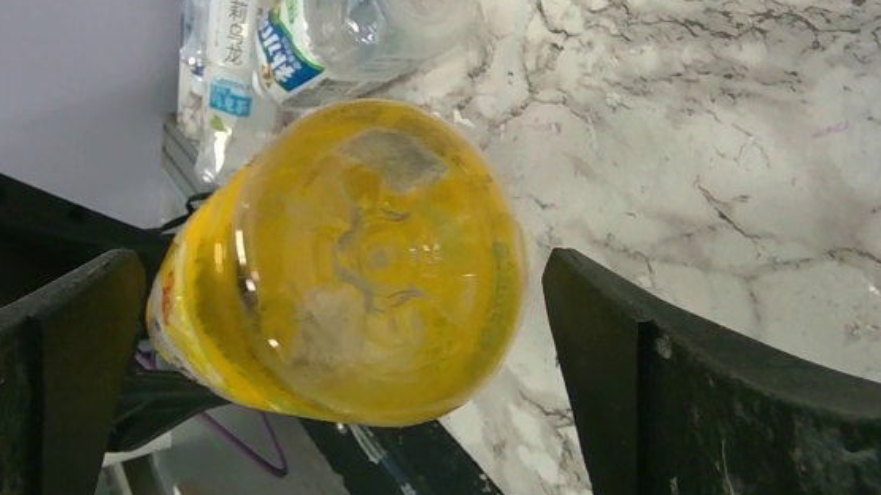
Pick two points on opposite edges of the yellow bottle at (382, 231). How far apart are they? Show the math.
True span ≈ 6.7 cm
Endpoints: (267, 409), (450, 129)
Span in the image = √((450 - 267)² + (409 - 129)²) = 334 px
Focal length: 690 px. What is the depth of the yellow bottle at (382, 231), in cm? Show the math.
Depth = focal length × true span / span in the image = 690 × 6.7 / 334 = 13.8 cm
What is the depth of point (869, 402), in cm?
6.6
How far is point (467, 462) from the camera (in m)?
0.39
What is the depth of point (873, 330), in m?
0.21
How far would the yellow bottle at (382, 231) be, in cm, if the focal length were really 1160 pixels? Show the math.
Depth = focal length × true span / span in the image = 1160 × 6.7 / 334 = 23.3 cm
